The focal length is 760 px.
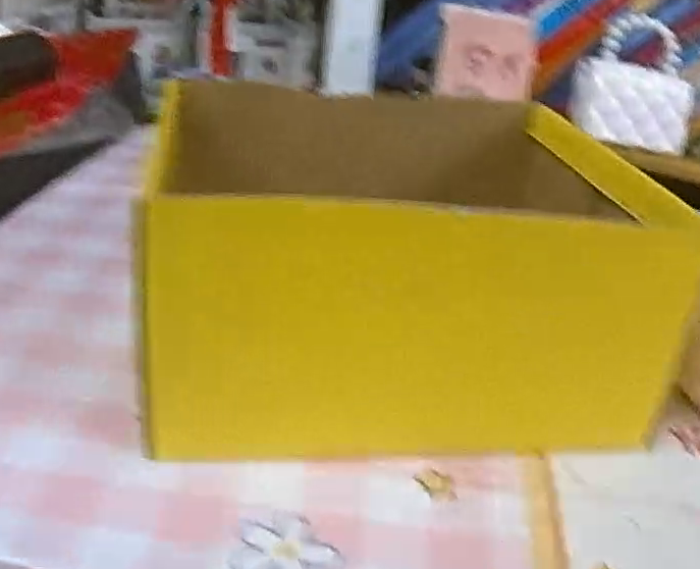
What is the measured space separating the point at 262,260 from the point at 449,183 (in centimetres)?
25.1

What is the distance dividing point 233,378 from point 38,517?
9.4 centimetres

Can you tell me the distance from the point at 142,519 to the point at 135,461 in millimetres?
35

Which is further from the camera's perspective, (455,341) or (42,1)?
(42,1)

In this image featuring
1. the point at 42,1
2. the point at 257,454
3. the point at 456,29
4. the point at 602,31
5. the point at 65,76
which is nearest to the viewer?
the point at 257,454

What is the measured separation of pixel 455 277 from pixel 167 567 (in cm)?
15.0

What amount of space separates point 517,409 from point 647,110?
534 mm

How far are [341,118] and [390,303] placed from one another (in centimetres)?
21.0

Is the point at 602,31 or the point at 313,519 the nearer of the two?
the point at 313,519

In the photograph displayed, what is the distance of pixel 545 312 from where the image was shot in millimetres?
299

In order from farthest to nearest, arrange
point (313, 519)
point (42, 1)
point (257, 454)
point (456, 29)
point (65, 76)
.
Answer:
point (42, 1) → point (65, 76) → point (456, 29) → point (257, 454) → point (313, 519)

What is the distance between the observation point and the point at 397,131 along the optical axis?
472mm

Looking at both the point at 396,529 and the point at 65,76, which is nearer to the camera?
the point at 396,529

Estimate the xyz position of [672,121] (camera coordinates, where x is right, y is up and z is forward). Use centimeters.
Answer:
(33.8, 18.1, 74.4)

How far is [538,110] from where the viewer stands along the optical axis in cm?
47.7

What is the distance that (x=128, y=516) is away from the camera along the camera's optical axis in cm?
27.3

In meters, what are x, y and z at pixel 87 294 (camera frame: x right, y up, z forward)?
(-0.153, -0.003, 0.427)

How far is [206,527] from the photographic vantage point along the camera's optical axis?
0.273 m

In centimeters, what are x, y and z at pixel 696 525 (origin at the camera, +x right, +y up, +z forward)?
(15.7, -10.2, 30.4)

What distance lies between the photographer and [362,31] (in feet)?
2.364

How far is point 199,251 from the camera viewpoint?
264 millimetres

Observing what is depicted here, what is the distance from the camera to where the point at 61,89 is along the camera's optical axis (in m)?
0.670

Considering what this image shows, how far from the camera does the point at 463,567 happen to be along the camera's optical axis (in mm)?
269
